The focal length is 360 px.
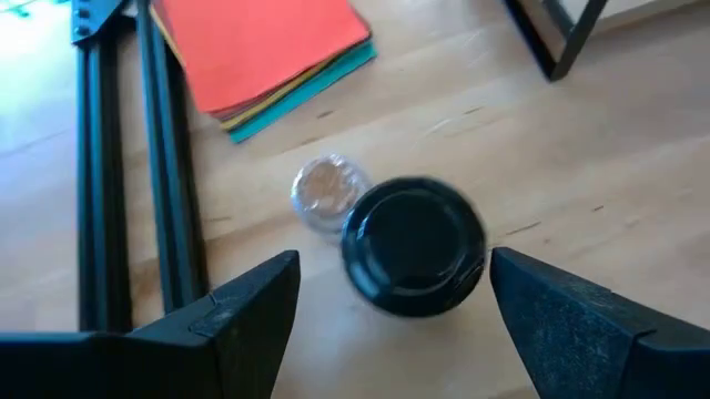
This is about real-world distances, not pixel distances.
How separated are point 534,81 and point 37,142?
37.1 centimetres

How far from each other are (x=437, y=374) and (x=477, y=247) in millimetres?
108

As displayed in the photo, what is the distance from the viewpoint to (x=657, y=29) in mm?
226

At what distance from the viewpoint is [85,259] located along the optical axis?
23.3cm

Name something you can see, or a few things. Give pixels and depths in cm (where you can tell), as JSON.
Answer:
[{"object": "black-lidded jar", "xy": [413, 246], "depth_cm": 11.3}, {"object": "clear-topped jar", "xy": [330, 193]}]

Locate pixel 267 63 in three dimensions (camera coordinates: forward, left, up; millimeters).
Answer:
(253, 63, 98)

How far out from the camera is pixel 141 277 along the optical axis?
0.772ft

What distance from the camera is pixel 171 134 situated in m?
0.251

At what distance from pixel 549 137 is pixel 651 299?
0.335 ft

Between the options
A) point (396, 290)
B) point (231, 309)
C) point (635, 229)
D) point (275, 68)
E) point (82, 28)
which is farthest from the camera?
point (82, 28)

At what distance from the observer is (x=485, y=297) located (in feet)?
0.650

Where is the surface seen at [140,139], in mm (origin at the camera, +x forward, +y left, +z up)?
(272, 165, 49)

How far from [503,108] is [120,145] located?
0.279 m

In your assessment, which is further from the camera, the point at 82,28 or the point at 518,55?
the point at 82,28

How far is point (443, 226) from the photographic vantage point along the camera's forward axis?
0.114 meters

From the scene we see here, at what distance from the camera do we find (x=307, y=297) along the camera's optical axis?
21.6 cm

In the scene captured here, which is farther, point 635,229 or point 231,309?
point 635,229

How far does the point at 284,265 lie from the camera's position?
0.091m
